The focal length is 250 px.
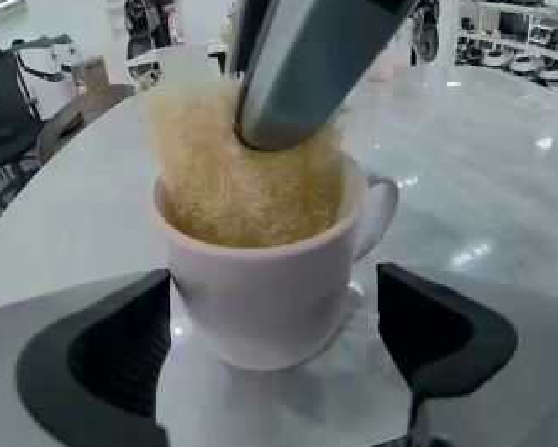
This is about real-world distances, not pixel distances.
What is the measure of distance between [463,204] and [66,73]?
344.5cm

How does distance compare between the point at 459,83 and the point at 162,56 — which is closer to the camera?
the point at 162,56

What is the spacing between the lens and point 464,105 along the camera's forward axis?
37.1 cm

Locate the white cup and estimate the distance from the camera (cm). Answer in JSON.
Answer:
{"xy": [269, 284], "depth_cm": 8.1}

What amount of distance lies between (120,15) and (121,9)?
0.277ft

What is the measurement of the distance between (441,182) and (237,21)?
23.3 centimetres

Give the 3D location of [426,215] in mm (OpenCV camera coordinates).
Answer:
(121, -1, 198)

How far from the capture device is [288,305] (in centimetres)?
9.0

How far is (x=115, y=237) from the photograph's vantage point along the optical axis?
0.642ft

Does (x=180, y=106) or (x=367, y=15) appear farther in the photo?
(x=180, y=106)

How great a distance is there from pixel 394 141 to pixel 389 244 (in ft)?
0.54

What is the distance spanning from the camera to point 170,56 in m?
0.29

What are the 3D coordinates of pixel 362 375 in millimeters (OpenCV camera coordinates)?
(41, 79, 126)

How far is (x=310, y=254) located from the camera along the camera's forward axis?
0.08 meters

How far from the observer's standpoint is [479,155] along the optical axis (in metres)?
0.25

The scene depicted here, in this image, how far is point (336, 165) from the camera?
0.10 metres

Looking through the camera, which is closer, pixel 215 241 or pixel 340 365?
pixel 215 241

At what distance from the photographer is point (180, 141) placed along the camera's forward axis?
0.09 meters
